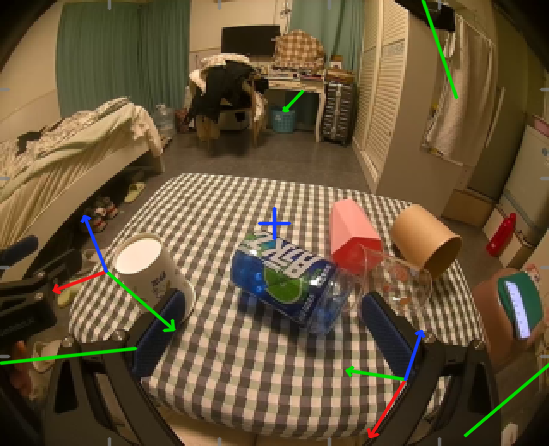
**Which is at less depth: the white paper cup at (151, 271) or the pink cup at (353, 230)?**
white paper cup

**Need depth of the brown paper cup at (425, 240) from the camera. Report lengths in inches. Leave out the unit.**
8.3

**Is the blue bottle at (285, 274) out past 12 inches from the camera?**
no

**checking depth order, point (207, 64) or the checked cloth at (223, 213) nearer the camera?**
checked cloth at (223, 213)

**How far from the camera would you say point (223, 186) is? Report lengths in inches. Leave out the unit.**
15.4

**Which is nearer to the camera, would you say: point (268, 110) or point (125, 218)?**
point (125, 218)

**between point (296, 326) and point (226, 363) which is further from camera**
point (296, 326)

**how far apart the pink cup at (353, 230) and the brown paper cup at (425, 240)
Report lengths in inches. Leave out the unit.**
3.9

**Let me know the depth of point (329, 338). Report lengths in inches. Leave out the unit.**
7.3

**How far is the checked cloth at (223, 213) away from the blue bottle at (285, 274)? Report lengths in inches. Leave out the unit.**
7.6

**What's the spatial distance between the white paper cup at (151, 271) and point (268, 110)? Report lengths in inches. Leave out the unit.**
105.3

